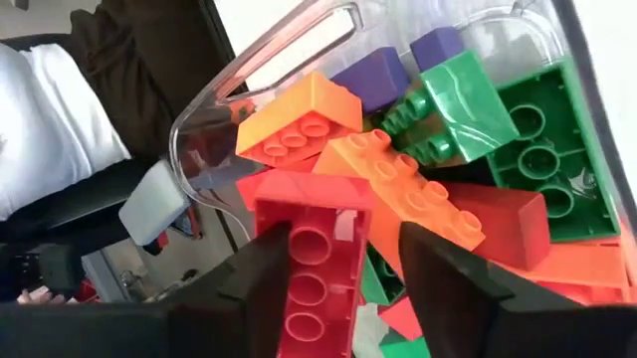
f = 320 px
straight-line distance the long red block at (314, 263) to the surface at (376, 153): 5.6 centimetres.
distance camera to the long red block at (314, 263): 9.4 centimetres.
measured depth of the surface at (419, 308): 9.9 centimetres.
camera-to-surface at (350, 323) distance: 10.3 centimetres.
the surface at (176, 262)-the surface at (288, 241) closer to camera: The surface at (288, 241).
